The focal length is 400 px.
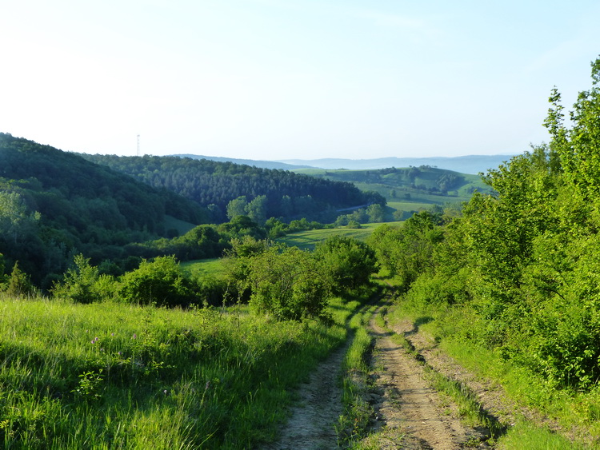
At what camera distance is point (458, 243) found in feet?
72.4

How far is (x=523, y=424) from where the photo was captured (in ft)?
25.3

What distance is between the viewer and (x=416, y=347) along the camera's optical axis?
1995 cm

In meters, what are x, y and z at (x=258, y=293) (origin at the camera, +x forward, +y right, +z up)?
(19.59, -2.04, -3.34)

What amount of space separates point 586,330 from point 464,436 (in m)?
3.31

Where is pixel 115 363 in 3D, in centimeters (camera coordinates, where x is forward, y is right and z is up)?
(721, -329, -247)

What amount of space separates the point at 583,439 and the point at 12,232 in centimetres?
8129

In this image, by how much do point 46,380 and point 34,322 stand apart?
8.63ft

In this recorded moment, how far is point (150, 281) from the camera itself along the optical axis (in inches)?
966

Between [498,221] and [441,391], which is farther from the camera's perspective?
[498,221]

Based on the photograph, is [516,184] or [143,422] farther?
[516,184]

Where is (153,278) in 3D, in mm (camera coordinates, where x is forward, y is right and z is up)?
(24688, -8975, -3277)

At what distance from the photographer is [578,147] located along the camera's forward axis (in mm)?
8969

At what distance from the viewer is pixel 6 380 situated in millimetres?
5723

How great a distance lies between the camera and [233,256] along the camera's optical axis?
48.8 m

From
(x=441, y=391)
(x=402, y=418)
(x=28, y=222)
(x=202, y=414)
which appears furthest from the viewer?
(x=28, y=222)

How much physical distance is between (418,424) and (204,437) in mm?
4321

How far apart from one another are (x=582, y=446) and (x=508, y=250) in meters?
7.25

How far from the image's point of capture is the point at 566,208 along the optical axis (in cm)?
1043

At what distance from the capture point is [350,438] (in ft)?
23.3

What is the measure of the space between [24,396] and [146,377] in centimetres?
210

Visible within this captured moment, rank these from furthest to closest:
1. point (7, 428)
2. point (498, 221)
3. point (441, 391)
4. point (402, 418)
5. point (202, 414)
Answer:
point (498, 221) > point (441, 391) > point (402, 418) > point (202, 414) > point (7, 428)
